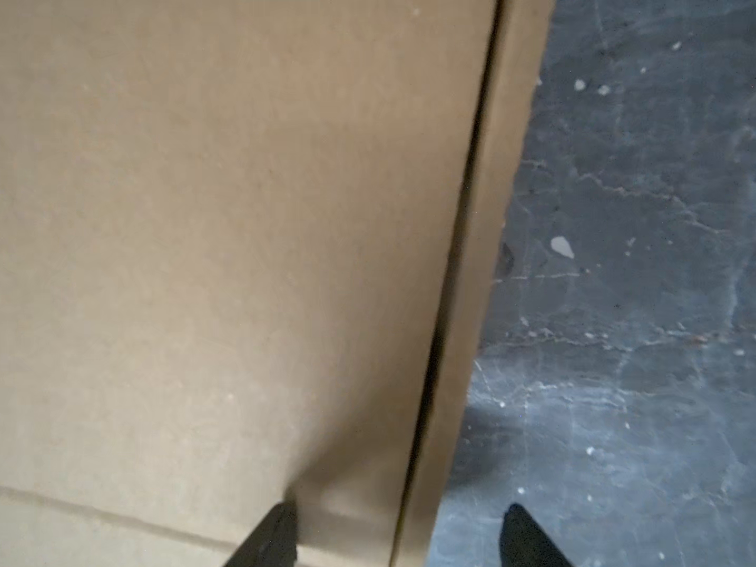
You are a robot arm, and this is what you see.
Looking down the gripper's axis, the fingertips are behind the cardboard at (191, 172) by twenty-two millimetres.
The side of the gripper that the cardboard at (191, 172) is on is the left.
